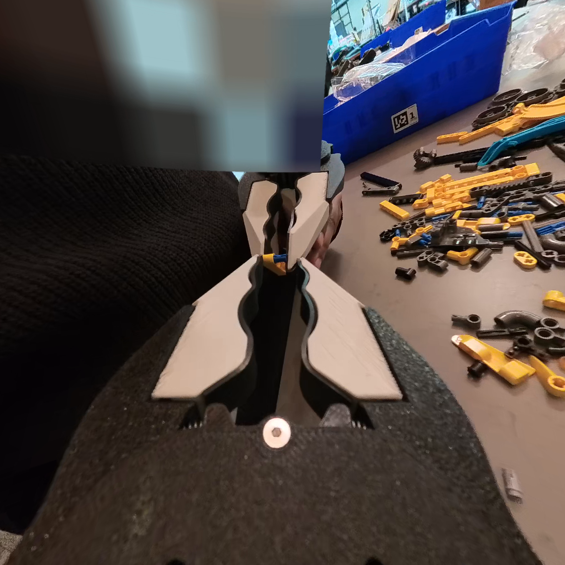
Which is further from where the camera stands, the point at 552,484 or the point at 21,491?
the point at 21,491

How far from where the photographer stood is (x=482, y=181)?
0.820 ft

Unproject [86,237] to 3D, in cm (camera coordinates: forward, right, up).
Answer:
(17.0, -14.1, 3.2)

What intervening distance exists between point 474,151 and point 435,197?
9.4 cm

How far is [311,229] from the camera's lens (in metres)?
0.166

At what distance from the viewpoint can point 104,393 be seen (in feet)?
0.211

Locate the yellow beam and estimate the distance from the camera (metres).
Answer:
(269, 259), 0.152 metres

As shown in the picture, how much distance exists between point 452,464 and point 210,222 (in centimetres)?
23.4

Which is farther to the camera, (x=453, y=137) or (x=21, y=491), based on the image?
(x=453, y=137)

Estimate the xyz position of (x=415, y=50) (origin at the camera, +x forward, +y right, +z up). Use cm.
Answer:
(48.6, 27.4, 47.7)

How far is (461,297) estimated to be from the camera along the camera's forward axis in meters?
0.178

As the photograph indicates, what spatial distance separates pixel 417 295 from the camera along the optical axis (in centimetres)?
19.7

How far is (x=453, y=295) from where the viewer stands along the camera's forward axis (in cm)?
18.2

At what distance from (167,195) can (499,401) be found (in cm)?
28.0

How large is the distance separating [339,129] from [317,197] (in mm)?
339

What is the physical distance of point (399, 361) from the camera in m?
0.073

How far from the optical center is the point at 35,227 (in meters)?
0.153

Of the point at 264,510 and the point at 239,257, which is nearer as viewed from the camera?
the point at 264,510
